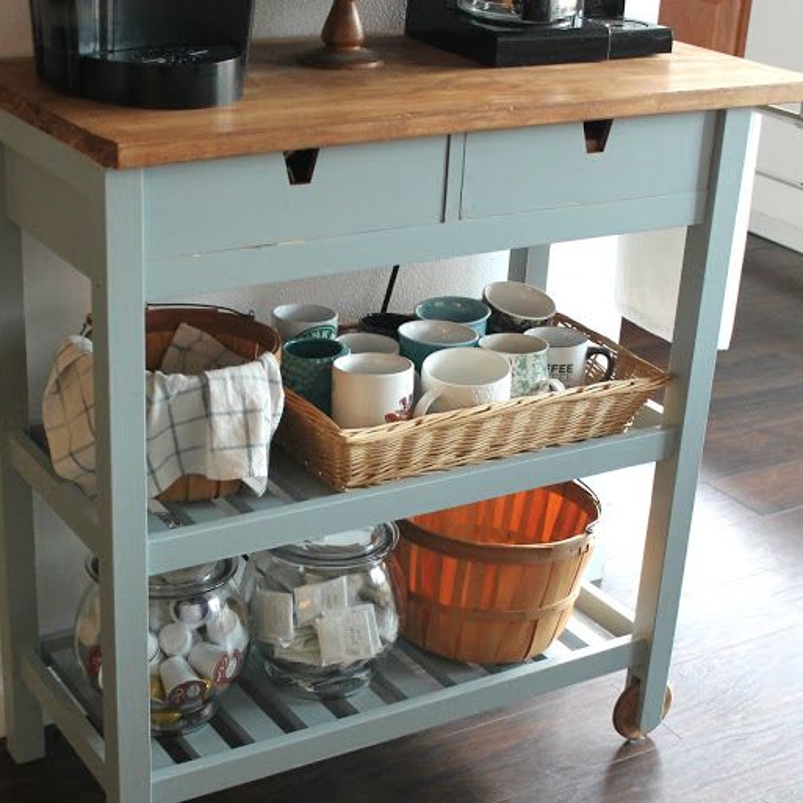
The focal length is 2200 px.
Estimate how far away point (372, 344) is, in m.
2.793
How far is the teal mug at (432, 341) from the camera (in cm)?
280.8
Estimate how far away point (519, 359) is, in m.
2.756
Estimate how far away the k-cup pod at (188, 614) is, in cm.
268.0
